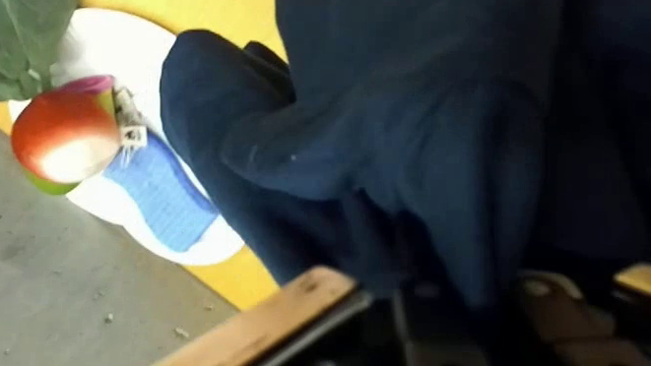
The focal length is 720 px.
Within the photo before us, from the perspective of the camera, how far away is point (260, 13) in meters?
0.599

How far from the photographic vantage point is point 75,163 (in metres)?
0.586

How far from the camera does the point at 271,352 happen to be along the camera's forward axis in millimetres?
108

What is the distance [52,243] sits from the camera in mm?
687

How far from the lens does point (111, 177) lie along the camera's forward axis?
2.245ft

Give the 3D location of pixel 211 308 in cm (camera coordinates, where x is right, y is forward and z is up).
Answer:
(-12.2, 76.7, -13.4)

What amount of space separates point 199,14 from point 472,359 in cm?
55.2

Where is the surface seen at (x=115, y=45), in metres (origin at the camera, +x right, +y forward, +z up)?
(-0.186, 0.638, 0.122)

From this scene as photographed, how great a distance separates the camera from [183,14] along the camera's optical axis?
0.616m

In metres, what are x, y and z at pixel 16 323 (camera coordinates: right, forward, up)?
(-0.263, 0.611, -0.119)

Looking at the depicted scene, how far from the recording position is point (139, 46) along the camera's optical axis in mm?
633

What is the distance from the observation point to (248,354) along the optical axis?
4.21 inches

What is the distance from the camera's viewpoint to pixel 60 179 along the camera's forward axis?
23.18 inches
